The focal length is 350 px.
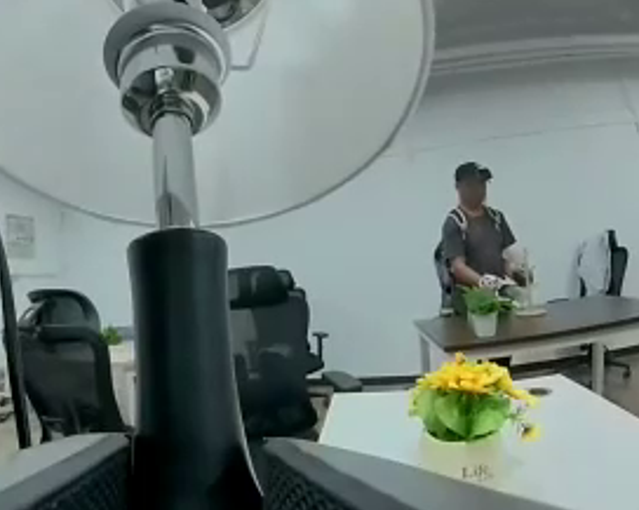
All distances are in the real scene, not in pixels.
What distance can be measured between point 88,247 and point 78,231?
0.33 meters

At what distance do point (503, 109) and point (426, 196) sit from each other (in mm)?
1172

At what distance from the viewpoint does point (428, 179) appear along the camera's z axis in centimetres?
351.3

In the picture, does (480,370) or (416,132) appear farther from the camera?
(416,132)

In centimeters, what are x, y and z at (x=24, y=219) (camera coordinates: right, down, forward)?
(-380.1, -51.6, 358.4)

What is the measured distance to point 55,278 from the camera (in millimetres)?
4065

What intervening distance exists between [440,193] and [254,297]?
253.4cm

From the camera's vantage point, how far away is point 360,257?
3585 mm

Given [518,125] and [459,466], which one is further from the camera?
[518,125]

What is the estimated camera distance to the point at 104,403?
91.5cm

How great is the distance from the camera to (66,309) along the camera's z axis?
3.117ft

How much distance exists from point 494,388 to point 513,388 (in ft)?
0.11

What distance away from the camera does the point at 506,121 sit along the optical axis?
134.03 inches

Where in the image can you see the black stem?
(175, 450)

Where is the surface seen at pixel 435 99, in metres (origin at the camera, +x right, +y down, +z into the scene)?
(1.205, -1.507, 3.526)

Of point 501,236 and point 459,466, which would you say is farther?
point 501,236

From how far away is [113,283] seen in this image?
404.3 cm

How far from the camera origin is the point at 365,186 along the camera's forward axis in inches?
142.07
